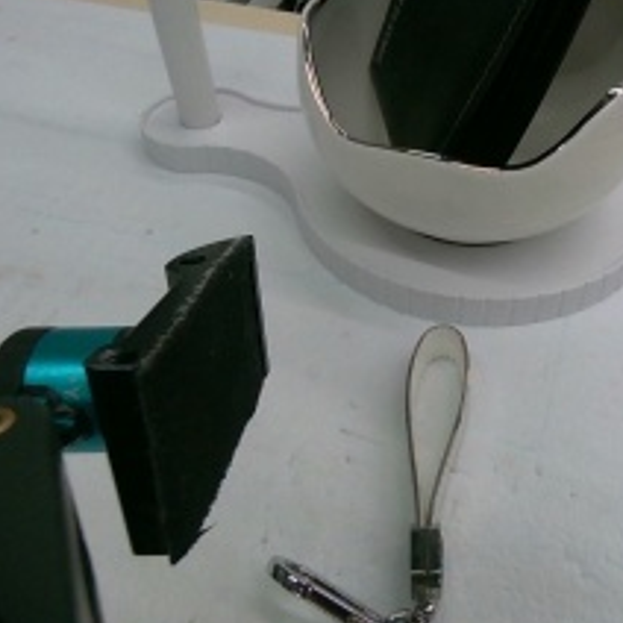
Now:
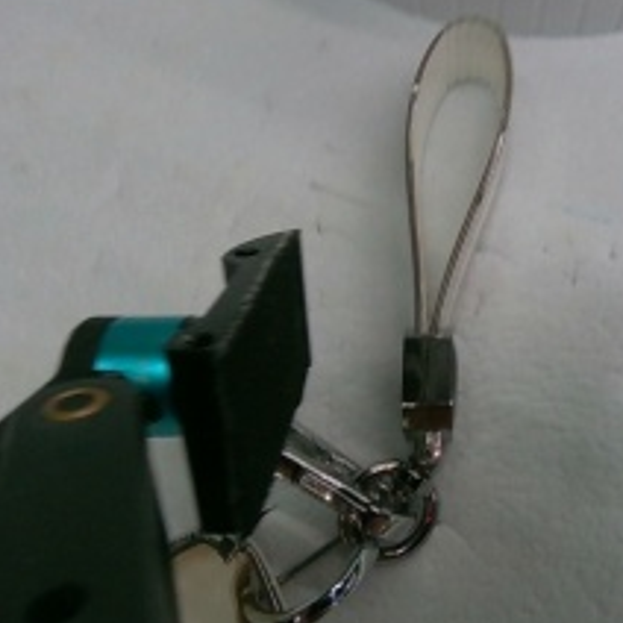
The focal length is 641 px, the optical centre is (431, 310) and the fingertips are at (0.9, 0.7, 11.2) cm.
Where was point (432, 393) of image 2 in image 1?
[428, 564]
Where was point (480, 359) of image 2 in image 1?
[457, 545]
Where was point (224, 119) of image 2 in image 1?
[282, 386]
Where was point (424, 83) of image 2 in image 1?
[417, 359]
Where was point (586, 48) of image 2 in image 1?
[514, 333]
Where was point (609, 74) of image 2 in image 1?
[531, 351]
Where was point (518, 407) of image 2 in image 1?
[482, 575]
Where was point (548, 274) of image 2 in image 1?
[497, 486]
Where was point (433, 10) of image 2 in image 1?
[416, 311]
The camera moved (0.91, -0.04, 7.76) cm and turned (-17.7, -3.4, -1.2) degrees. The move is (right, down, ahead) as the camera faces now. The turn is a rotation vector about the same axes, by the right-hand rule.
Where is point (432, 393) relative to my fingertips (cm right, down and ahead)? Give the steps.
In image 1: (428, 564)
Lens distortion: small, but the shift is too small to rely on once the turn is undone
Depth ≈ 10.3 cm
Right of the camera = (x - centre x) * depth / focal length = (432 - 431) * 10.3 / 641 = 0.0 cm
Down from the camera = (y - centre y) * depth / focal length = (393 - 310) * 10.3 / 641 = 1.3 cm
Offset = (right, down, depth) - fingertips = (0.0, 1.3, 10.3) - (0.9, 0.7, 11.2) = (-0.9, 0.6, -0.9) cm
Between the fingers? yes
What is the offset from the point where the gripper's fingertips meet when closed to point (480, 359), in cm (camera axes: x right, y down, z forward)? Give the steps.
In image 1: (457, 545)
Lens distortion: small
Without the rotation = (457, 545) rotated by (17.7, 3.4, 1.2) degrees = (490, 339)
Parallax in y = 339 - 359 = -20 px
Pixels from centre = 339 - 310 = 29 px
Depth = (focal length * move down - pixels from centre * move ahead) / parallax = (641 * (-0.04) - 29 * 7.76) / (-20) = (-25.64 - 225.04) / (-20) = -250.68 / (-20) = 12.5 cm
Right of the camera = (x - centre x) * depth / focal length = (480 - 431) * 12.5 / 641 = 1.0 cm
Down from the camera = (y - centre y) * depth / focal length = (359 - 310) * 12.5 / 641 = 1.0 cm
Offset = (right, down, depth) - fingertips = (1.0, 1.0, 12.5) - (0.9, 0.7, 11.2) = (0.1, 0.3, 1.3) cm
Between the fingers? maybe
